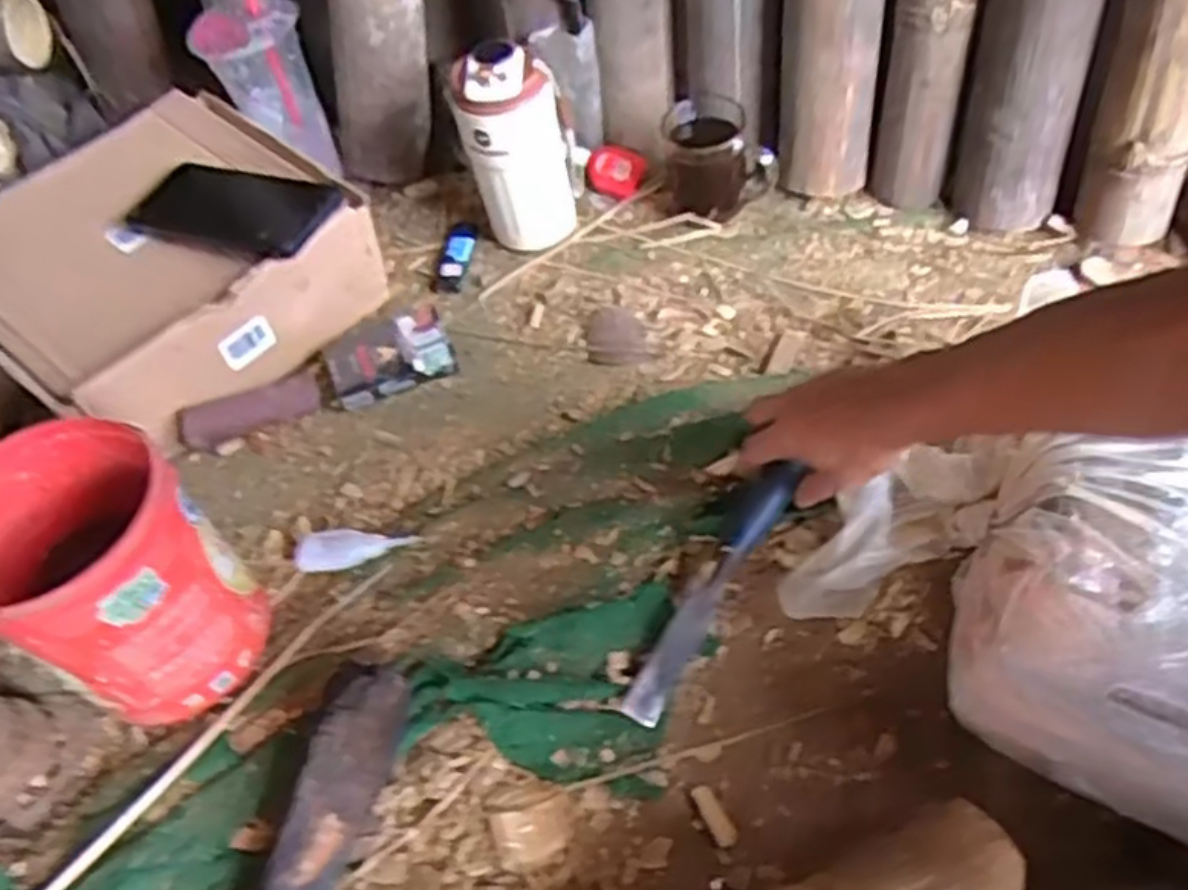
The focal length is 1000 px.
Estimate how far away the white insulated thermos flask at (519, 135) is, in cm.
83.8
